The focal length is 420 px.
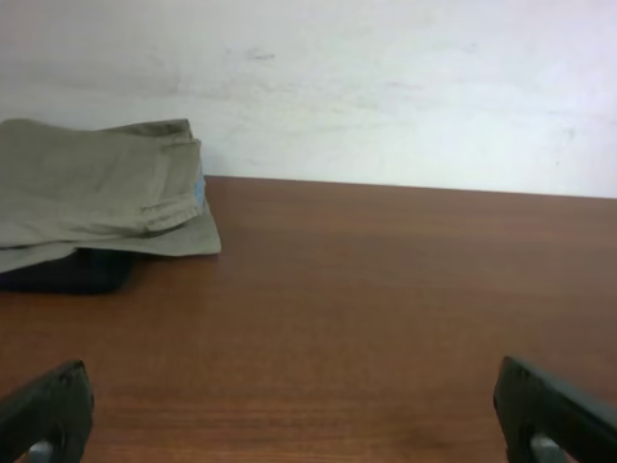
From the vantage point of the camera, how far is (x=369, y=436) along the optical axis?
0.270m

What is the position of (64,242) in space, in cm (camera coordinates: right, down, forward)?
(-21.6, 1.0, 36.2)

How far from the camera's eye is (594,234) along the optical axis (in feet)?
1.791

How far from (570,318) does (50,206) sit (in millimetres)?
496

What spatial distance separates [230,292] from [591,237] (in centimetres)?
46.2

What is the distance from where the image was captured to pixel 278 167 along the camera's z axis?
61.9 cm

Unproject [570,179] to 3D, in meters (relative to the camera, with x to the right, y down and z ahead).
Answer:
(0.397, -0.079, 0.641)

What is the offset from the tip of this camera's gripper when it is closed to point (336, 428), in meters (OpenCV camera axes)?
(0.021, 0.096, 0.178)

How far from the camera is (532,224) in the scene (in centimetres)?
55.9

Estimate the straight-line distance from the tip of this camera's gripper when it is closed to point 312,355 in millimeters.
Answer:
241

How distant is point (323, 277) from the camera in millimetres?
421

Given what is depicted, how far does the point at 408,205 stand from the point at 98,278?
1.311 ft

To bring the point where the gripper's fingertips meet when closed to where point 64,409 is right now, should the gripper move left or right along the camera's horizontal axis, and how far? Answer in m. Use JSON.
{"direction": "left", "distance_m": 0.046}

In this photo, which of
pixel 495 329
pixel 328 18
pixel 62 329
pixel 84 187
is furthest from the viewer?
pixel 328 18

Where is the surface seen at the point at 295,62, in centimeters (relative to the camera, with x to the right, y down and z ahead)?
(-1.8, -22.2, 54.7)

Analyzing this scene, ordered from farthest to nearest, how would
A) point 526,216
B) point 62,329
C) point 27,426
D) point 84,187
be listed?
point 526,216 > point 84,187 > point 62,329 > point 27,426

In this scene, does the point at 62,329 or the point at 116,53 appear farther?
the point at 116,53

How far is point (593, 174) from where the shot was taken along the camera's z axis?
2.094 ft

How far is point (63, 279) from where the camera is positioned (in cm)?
35.5

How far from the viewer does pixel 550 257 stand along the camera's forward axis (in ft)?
1.604

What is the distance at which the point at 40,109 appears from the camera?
565 mm

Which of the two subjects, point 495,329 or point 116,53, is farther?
point 116,53

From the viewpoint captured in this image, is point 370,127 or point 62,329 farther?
point 370,127

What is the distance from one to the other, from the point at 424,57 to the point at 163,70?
34.4 cm

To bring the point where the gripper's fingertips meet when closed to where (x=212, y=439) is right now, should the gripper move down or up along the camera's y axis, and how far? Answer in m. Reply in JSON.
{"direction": "down", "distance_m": 0.097}

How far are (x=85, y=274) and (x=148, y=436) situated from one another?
165mm

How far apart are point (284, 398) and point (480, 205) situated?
0.433 metres
